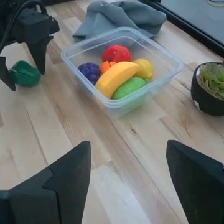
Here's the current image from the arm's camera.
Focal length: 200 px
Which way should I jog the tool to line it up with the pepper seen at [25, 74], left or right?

Left.

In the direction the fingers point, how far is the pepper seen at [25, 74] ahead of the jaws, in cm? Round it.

29 centimeters.

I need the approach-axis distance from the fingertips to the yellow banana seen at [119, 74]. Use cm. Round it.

24 centimeters.

